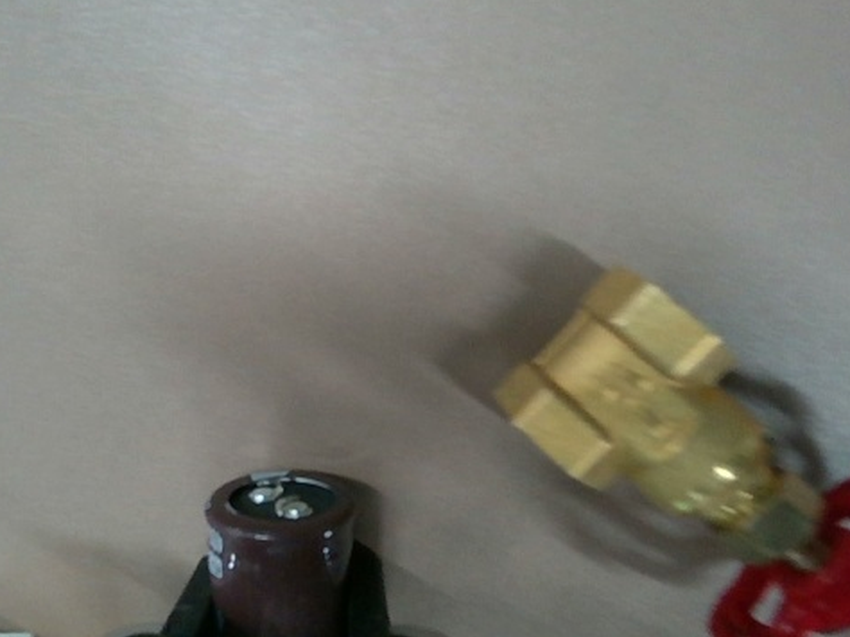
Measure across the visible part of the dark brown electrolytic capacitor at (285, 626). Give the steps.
Real size: about 2.4 cm
Endpoints: (219, 626), (345, 626)
Size in the image = 345 - 219 = 126 px
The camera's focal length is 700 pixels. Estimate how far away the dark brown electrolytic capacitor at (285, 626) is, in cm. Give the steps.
Distance from the camera = focal length * real size / size in the image = 700 * 2.4 / 126 = 13.3 cm
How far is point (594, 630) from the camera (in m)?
0.154
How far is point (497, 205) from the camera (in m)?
0.137
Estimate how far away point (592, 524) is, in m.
0.149
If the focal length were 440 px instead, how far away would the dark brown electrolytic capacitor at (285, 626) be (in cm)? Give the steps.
Distance from the camera = focal length * real size / size in the image = 440 * 2.4 / 126 = 8.4 cm
